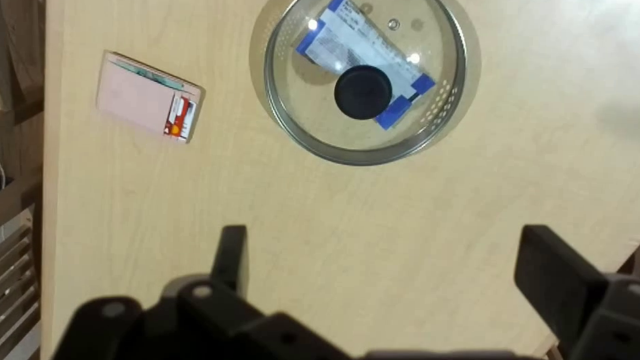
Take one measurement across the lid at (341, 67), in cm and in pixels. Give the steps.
True size ≈ 21.2 cm
Endpoints: (264, 67), (465, 67)
Size in the image = 465 - 264 = 201 px
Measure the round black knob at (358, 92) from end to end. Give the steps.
True size ≈ 5.3 cm
Endpoints: (334, 92), (391, 92)
Size in the image = 391 - 334 = 57 px
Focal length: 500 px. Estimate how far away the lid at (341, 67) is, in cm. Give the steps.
Distance = focal length × true size / size in the image = 500 × 21.2 / 201 = 52.7 cm
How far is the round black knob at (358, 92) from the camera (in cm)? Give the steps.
Distance = focal length × true size / size in the image = 500 × 5.3 / 57 = 46.5 cm
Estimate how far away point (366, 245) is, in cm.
65.8
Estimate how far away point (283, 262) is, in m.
0.690
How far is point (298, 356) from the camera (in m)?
0.087
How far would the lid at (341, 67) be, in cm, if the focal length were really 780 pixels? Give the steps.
Distance = focal length × true size / size in the image = 780 × 21.2 / 201 = 82.3 cm
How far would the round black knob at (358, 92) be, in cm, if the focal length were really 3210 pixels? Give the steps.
Distance = focal length × true size / size in the image = 3210 × 5.3 / 57 = 298.5 cm
